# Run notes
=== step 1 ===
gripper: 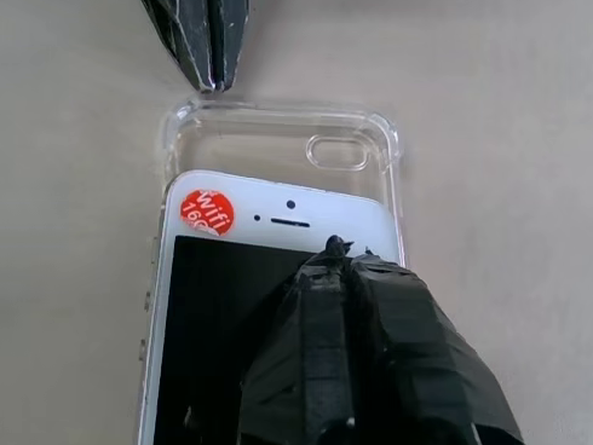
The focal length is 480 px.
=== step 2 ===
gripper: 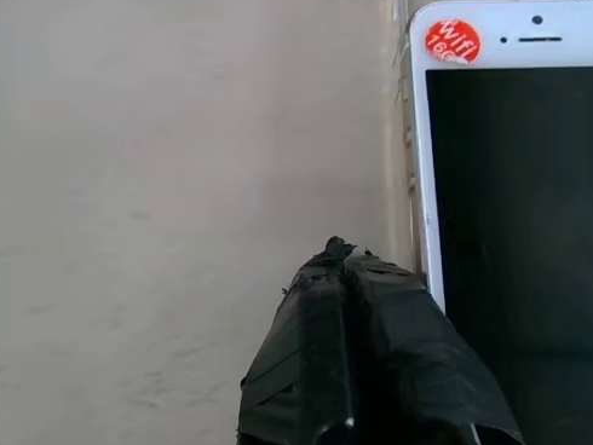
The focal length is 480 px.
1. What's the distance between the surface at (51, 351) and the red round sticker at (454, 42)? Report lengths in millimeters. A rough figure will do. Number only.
111
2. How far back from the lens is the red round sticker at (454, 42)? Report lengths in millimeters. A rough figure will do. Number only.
105
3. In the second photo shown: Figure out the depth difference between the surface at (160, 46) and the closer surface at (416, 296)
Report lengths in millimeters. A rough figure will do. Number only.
44
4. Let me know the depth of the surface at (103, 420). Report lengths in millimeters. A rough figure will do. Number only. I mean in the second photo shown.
100
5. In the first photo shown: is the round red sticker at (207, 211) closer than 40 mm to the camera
No.
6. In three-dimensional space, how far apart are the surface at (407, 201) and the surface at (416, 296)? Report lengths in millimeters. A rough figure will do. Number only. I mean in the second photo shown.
40
